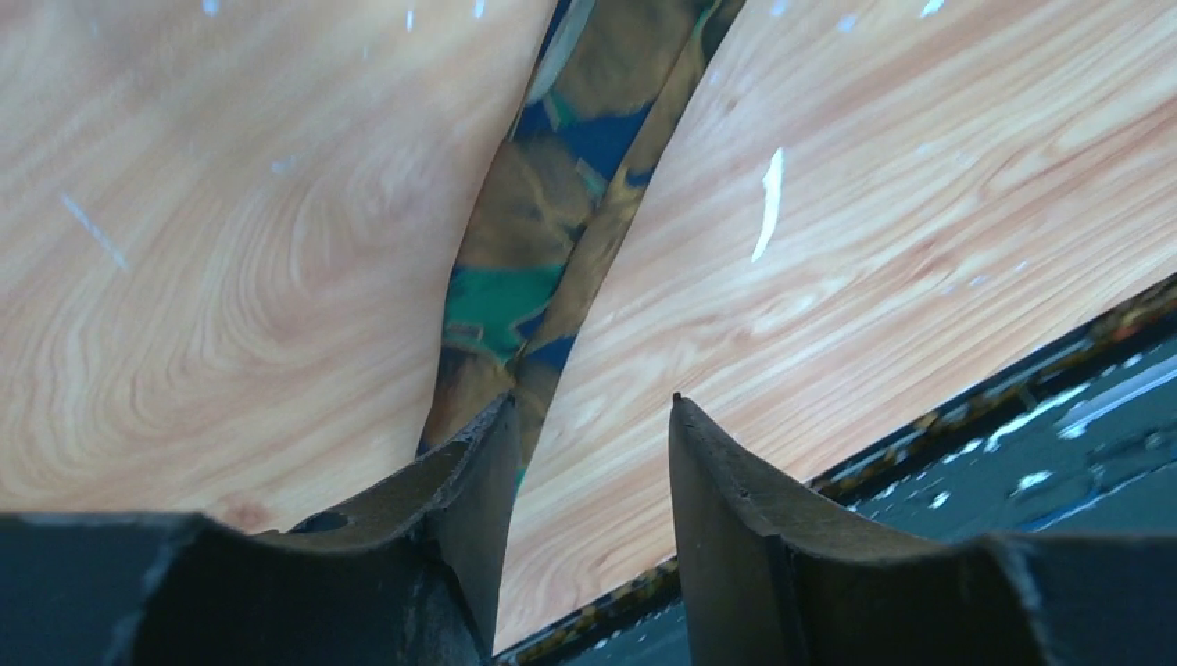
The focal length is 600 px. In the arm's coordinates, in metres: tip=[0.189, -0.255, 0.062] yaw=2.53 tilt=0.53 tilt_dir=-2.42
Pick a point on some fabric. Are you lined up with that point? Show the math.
Fabric: pixel (615, 79)
Where the gripper would land: (573, 336)
Offset right in the image: about 0.010 m
Offset up in the image: about 0.077 m
Image right, in the arm's axes = (cos(yaw), sin(yaw)) = (cos(2.53), sin(2.53)) = (-0.819, 0.574)
Image up, in the arm's axes = (-sin(yaw), cos(yaw)) = (-0.574, -0.819)
Move = offset right * image right + offset up * image up = 0.010 * (-0.819, 0.574) + 0.077 * (-0.574, -0.819) = (-0.052, -0.057) m
New position = tip + move = (0.189, -0.255) + (-0.052, -0.057) = (0.137, -0.312) m
Length of the move = sqrt((-0.052)^2 + (-0.057)^2) = 0.077 m
Lined up (within 0.02 m)? 0.077 >= 0.02, so no
